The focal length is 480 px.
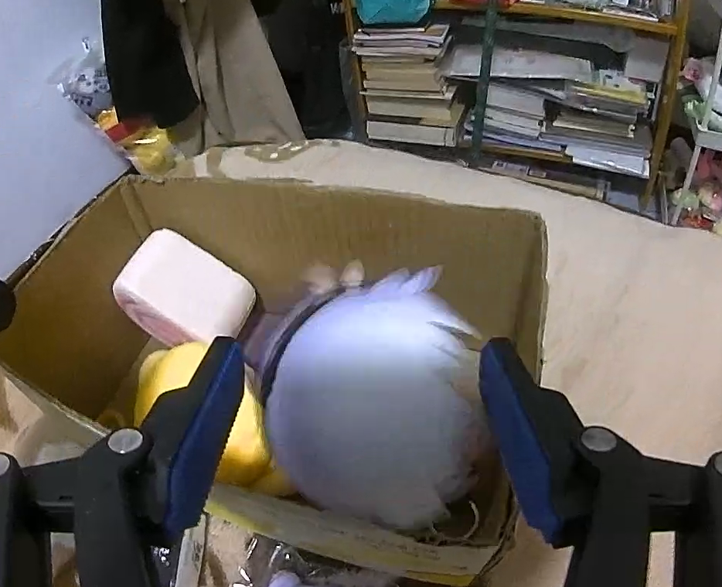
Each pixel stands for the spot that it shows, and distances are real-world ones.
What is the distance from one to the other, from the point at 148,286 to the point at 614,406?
27.9 cm

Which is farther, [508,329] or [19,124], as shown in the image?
[19,124]

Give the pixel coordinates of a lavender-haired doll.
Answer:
[372, 407]

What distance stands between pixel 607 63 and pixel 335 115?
0.637 m

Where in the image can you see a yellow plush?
(241, 423)

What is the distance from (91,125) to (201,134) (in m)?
0.318

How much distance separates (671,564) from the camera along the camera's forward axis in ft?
0.589

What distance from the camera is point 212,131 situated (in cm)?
101.8

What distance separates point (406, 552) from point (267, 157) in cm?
42.8

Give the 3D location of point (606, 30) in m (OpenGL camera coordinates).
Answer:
(0.488, 0.497, -0.739)

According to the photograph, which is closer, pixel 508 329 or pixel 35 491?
pixel 35 491

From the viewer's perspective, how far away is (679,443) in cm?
22.2

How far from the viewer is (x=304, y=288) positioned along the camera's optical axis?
0.281 metres

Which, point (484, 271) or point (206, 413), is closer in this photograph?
point (206, 413)

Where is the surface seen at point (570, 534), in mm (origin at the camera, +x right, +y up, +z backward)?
(34, -42, -67)

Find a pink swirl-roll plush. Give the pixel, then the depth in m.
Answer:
(183, 288), 0.266 m

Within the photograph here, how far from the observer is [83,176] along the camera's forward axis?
105.3cm

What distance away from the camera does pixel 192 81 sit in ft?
2.978

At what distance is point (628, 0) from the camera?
2.241ft

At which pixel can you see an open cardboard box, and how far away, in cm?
(334,206), 23.1 cm

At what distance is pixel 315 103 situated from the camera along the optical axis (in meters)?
1.048
